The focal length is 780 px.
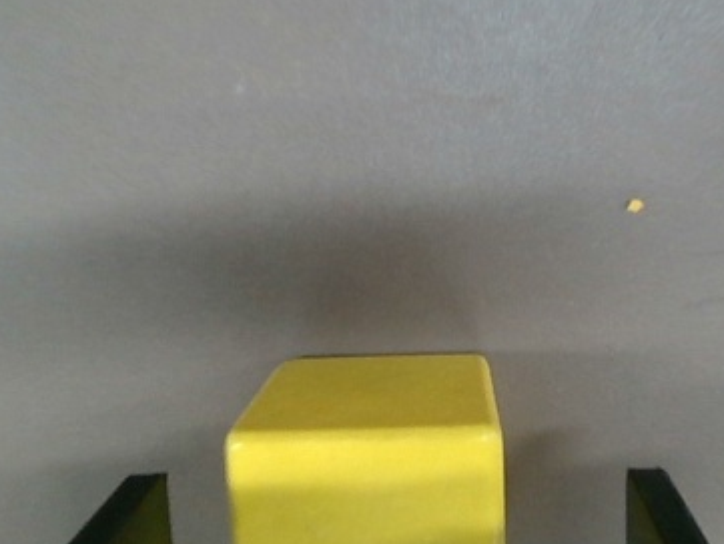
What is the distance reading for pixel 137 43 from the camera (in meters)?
0.173

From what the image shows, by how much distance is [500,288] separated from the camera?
0.174 meters

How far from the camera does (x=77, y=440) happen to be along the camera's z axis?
0.191m

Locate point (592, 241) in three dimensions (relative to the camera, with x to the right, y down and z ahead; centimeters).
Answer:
(5.2, -0.7, 17.0)

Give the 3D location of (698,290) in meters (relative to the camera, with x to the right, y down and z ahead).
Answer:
(0.076, 0.004, 0.169)

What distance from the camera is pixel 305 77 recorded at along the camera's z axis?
0.559 feet

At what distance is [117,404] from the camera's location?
0.188 metres

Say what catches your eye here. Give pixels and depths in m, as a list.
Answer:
- block (368, 510): 0.139 m

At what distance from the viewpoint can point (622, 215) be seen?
16.8cm

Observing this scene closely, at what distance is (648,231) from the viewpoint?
0.168 m

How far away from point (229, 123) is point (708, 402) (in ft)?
0.413

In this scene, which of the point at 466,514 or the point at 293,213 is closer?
the point at 466,514

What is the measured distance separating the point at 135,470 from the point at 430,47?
0.118 m

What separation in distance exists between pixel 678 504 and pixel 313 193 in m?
0.097

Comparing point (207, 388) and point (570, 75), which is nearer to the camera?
point (570, 75)

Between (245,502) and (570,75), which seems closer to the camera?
(245,502)

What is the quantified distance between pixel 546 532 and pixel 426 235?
75 millimetres

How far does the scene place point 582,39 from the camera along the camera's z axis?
0.533 feet
